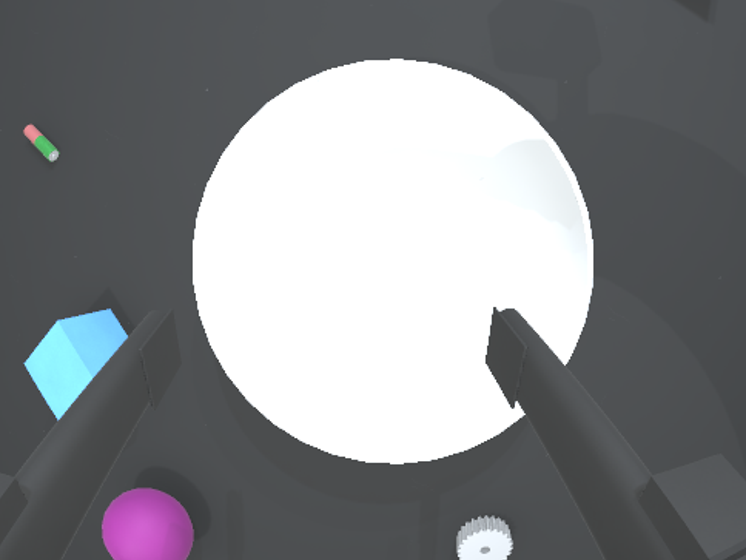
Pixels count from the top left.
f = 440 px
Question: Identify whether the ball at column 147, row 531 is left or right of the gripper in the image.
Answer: Left.

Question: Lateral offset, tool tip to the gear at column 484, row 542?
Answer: Right: 97 millimetres.

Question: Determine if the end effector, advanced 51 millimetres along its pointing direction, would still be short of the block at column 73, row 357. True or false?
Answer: True.

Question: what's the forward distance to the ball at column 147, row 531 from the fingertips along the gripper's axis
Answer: 45 millimetres.

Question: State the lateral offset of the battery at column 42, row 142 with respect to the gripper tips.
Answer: Left: 225 millimetres.

